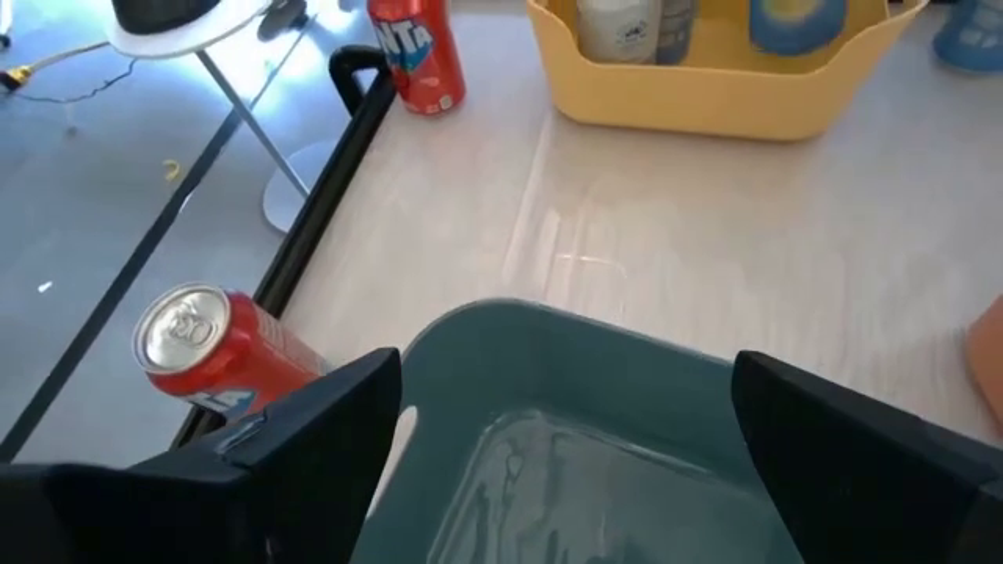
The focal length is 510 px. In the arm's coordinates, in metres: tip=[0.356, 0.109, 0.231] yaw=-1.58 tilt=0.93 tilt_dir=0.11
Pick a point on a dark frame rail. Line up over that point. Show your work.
Dark frame rail: pixel (320, 204)
Where the gripper would land: (586, 527)
Gap right in the image ~ -0.216 m
Gap up in the image ~ 0.270 m
Image right, in the arm's axes = (cos(yaw), sin(yaw)) = (cos(-1.58), sin(-1.58)) = (-0.009, -1.000)
Image up, in the arm's axes = (-sin(yaw), cos(yaw)) = (1.000, -0.009)
Move = gap right * image right + gap up * image up = -0.216 * (-0.009, -1.000) + 0.270 * (1.000, -0.009) = (0.272, 0.214) m
Goal = tip + move = (0.356, 0.109) + (0.272, 0.214) = (0.628, 0.323) m
Distance to move = sqrt(0.272**2 + 0.214**2) = 0.346 m
Lined up before moving (within 0.02 m)? 0.346 >= 0.02, so no
